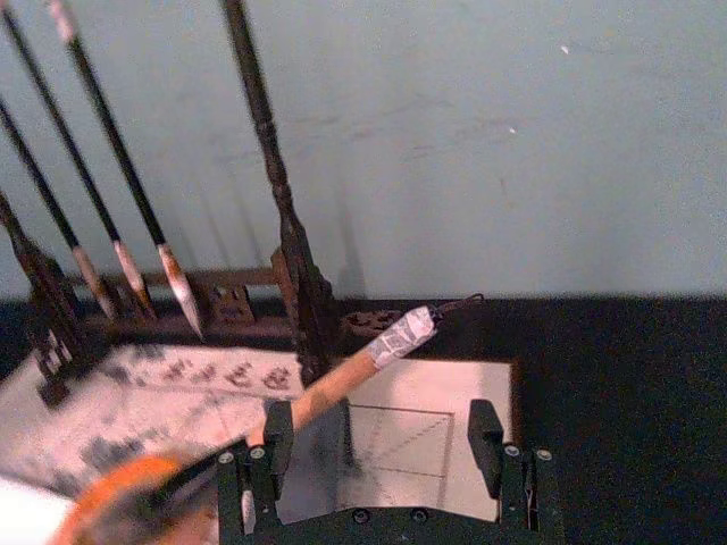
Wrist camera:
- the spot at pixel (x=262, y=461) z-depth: 137 mm
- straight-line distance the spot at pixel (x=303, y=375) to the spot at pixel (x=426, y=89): 237 mm
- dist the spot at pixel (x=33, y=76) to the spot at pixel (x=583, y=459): 415 mm
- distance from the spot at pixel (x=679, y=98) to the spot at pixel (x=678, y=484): 251 mm
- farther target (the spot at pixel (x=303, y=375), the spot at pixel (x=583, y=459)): The spot at pixel (x=303, y=375)
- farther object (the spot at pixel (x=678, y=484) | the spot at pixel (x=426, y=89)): The spot at pixel (x=426, y=89)
